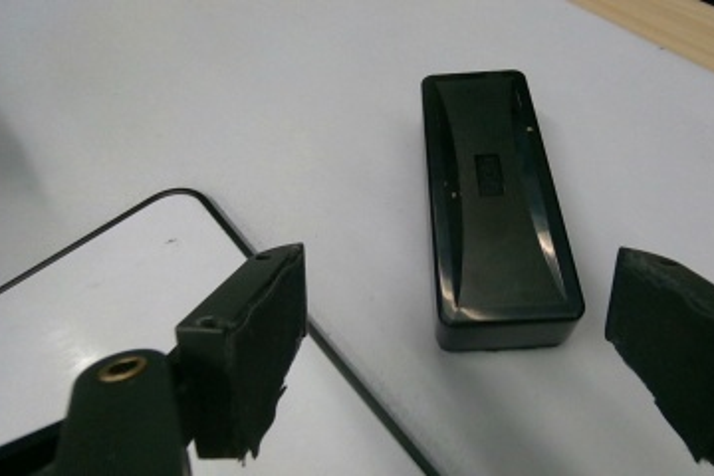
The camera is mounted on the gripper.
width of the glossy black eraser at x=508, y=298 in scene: 5 cm
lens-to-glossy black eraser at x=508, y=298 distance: 14 cm
